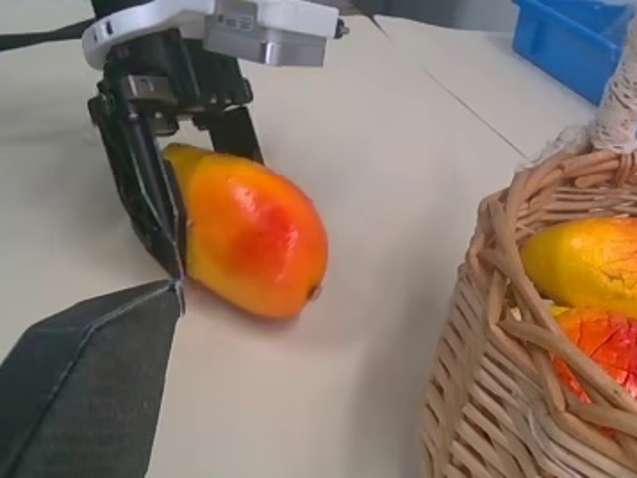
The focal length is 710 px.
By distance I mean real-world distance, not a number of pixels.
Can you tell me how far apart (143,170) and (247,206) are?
44mm

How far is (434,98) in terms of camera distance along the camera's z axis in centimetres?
60.1

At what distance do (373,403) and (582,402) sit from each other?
12.9 cm

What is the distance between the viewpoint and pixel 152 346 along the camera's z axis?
9.2cm

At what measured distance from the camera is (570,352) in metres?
0.176

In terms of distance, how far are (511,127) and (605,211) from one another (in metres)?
0.280

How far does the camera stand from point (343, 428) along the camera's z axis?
0.277 meters

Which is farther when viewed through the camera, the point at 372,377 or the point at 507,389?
the point at 372,377

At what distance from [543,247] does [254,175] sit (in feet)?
0.407

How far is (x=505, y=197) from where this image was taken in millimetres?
244

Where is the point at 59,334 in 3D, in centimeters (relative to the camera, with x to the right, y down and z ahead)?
(-2.6, 1.0, 7.5)

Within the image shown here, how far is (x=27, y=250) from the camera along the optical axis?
1.096 feet

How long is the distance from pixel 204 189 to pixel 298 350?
80mm

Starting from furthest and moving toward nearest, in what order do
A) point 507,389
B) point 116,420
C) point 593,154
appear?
point 593,154
point 507,389
point 116,420

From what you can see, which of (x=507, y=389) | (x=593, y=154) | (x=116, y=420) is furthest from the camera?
(x=593, y=154)

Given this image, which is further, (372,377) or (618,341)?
(372,377)

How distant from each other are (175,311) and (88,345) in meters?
0.028

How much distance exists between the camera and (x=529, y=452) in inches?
7.51

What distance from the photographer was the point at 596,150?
0.281 m

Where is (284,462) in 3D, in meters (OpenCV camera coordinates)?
(-0.012, 0.082, 0.260)

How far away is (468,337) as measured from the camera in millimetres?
220

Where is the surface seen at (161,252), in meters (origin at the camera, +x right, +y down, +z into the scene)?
(-0.065, 0.006, 0.302)
